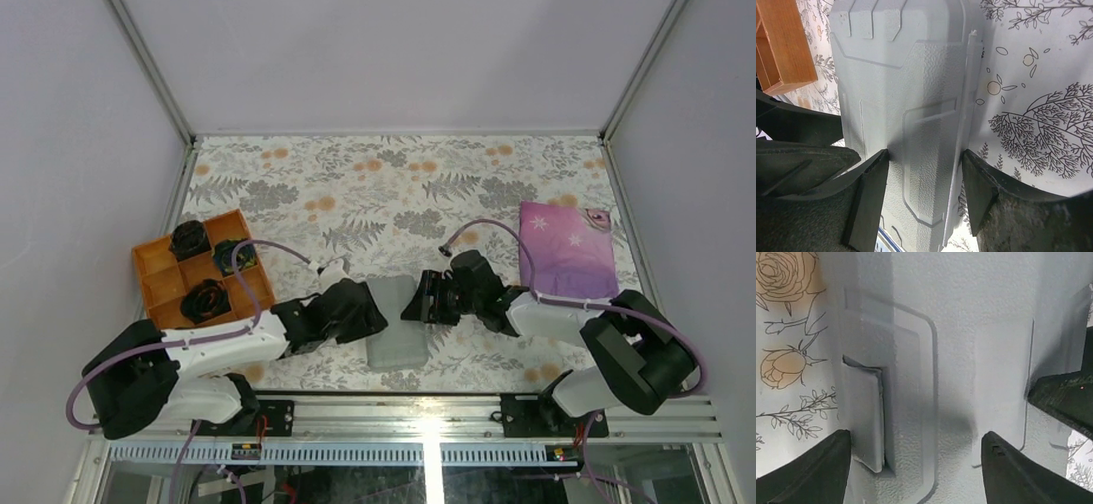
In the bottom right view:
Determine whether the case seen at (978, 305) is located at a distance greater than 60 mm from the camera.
yes

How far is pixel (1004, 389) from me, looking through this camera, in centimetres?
about 15.2 cm

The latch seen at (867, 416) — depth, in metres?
about 0.132 m

